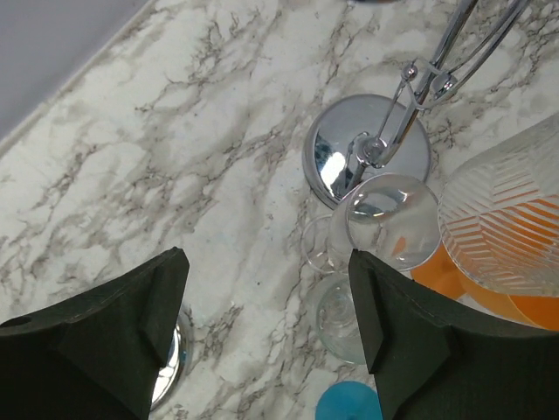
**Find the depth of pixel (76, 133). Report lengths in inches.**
15.9 inches.

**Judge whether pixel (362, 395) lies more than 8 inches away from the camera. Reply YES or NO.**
YES

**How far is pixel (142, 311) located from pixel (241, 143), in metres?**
Looks like 0.323 metres.

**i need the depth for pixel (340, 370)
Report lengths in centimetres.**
Depth: 37.0 centimetres.

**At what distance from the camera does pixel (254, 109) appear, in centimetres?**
Pixel (254, 109) sits about 41.2 centimetres away.

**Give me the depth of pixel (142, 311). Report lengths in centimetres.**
I'd say 10.3 centimetres.

